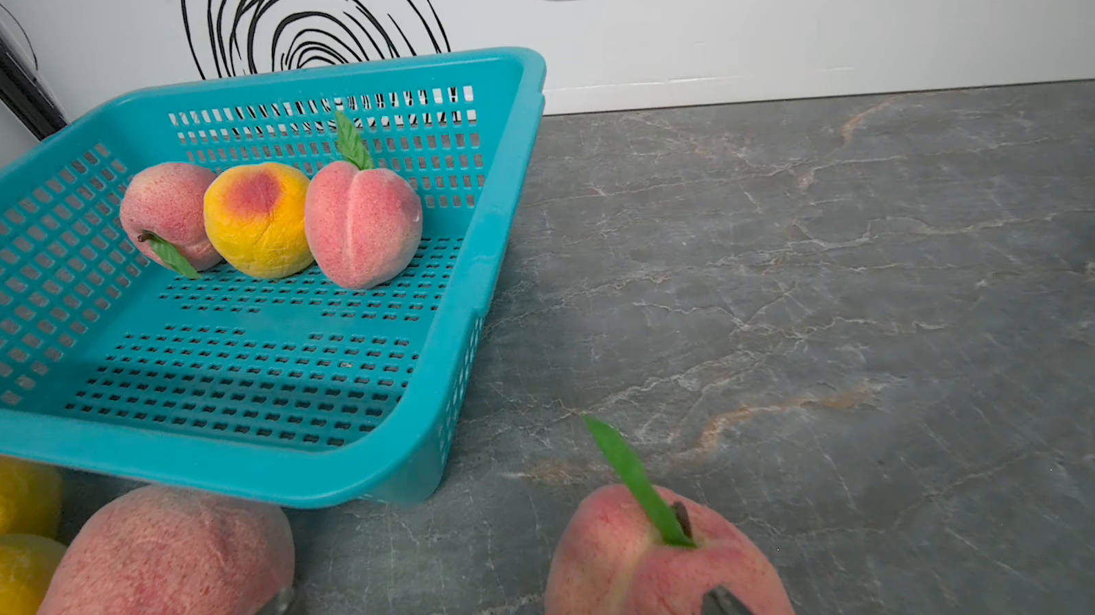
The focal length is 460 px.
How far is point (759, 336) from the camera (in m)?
0.246
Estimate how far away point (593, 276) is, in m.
0.297
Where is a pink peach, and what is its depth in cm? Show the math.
Pixel: (363, 207)
Edge pixels: (306, 223), (422, 228)
Apparent size = sqrt((422 - 306)^2 + (228 - 223)^2) = 116 px
Physical size ≈ 6.8 cm
Distance from the camera = focal length * physical size / apparent size = 460 * 6.8 / 116 = 27.0 cm
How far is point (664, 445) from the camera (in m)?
0.218
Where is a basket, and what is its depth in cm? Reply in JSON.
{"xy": [41, 347], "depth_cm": 30.3}
